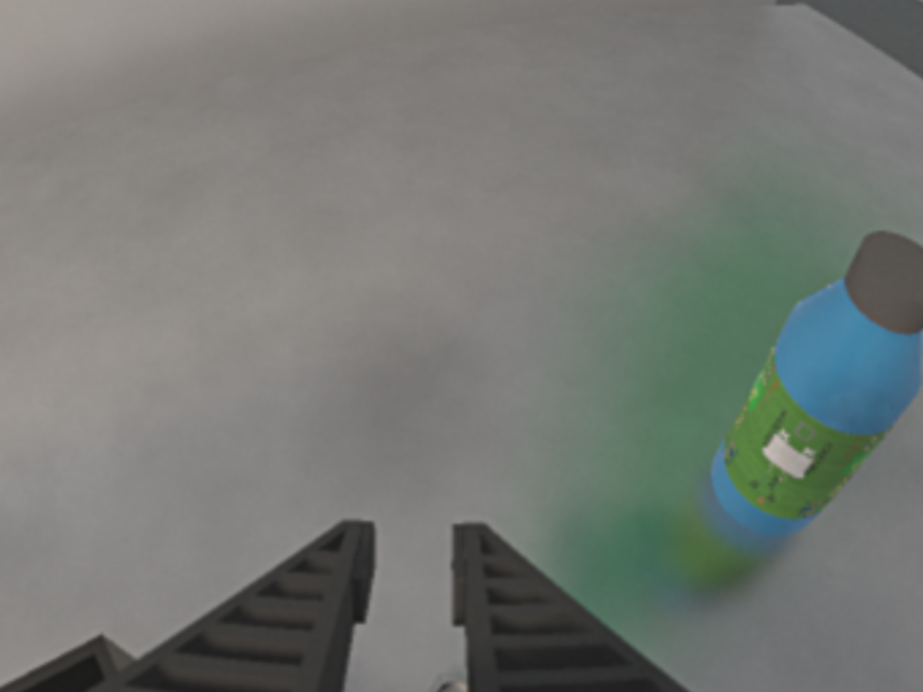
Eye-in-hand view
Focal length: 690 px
How far ahead of the fingertips, in the direction they point, is the bottle? Tell me briefly.
About 39 mm along the axis.
Project the fingertip-to-nut vector onto the approach axis: how long is it? Tell me briefly.
Looks like 39 mm.
The gripper must shift which way to line up with the bottle, left or right? Tell me briefly.
Right, I think.
how far left-right is point (563, 495) relative to the hand
Tell me briefly.
51 mm right, roughly.
For the bottle, give the up-or-down offset from the gripper's boresight in the wrist image. Tell me briefly.
A correction of 22 mm up.
Would the gripper still be short of point (563, 443) after advancing 200 mm in the direction it points?
no
